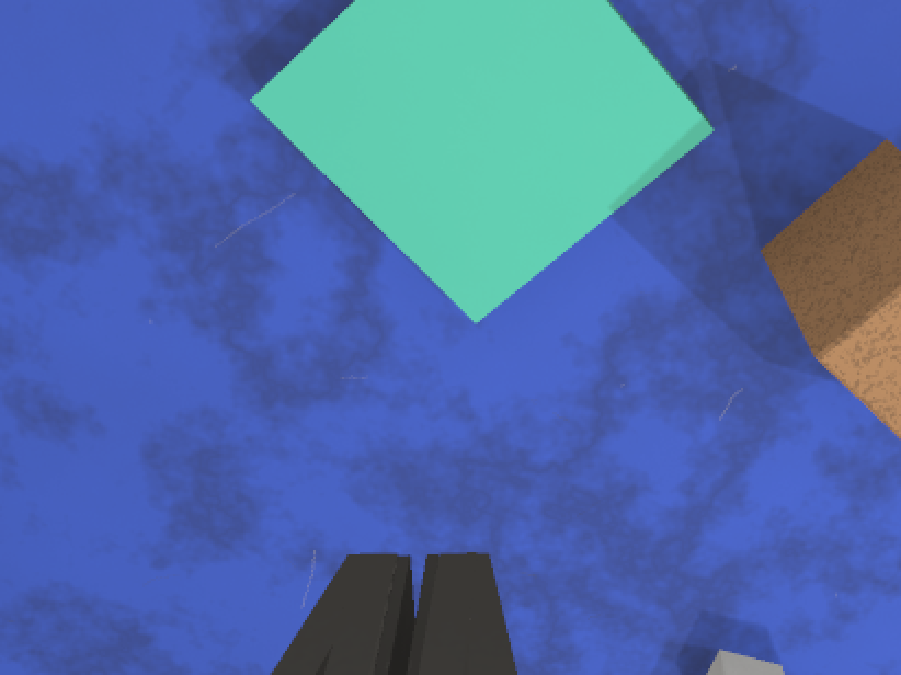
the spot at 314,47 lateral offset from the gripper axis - 4.3 cm to the left
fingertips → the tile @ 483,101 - 17.7 cm
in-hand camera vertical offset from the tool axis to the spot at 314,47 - 1.2 cm up
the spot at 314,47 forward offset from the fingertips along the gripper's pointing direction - 17.6 cm
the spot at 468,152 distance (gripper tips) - 17.8 cm
